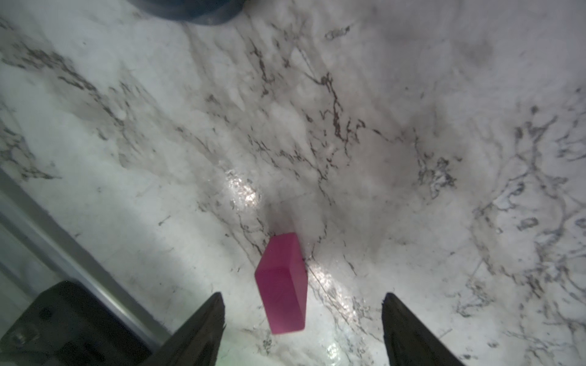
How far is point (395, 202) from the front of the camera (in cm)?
10.4

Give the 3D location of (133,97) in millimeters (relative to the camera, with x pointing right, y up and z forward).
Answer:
(-83, 42, 101)

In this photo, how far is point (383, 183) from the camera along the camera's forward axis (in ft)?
0.34

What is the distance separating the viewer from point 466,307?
0.373 feet

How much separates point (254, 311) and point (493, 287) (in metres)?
0.13

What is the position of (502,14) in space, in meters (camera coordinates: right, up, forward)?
(0.082, 0.067, 0.084)

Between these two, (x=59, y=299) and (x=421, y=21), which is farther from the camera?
(x=59, y=299)

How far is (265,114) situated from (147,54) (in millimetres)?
61

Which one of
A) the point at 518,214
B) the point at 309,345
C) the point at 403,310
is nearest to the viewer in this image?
the point at 403,310

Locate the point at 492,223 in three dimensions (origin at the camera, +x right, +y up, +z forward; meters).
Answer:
(0.096, -0.017, 0.103)

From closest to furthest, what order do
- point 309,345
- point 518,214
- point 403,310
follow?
1. point 403,310
2. point 518,214
3. point 309,345

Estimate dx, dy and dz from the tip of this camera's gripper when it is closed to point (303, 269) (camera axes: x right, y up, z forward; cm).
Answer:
(0.2, 0.9, 1.7)

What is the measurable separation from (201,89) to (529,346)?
0.22 m

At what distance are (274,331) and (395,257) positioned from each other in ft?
0.23

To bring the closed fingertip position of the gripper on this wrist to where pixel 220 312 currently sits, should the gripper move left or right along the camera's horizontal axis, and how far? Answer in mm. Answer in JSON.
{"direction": "left", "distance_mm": 36}

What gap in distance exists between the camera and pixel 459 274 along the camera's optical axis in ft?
0.36

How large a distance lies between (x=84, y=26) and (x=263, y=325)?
0.17 metres

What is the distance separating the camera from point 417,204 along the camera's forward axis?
0.10 meters

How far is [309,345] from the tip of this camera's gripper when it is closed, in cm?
5.2

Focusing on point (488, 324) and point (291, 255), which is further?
point (488, 324)

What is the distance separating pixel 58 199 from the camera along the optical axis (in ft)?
0.38

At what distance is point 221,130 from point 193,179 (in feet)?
0.10

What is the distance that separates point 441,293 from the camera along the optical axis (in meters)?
0.11

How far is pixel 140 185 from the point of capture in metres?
0.11

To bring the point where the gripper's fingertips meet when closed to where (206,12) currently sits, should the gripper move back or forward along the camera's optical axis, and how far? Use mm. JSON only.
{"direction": "back", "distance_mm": 20}

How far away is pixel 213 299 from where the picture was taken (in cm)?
8.8

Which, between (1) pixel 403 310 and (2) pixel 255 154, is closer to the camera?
(1) pixel 403 310
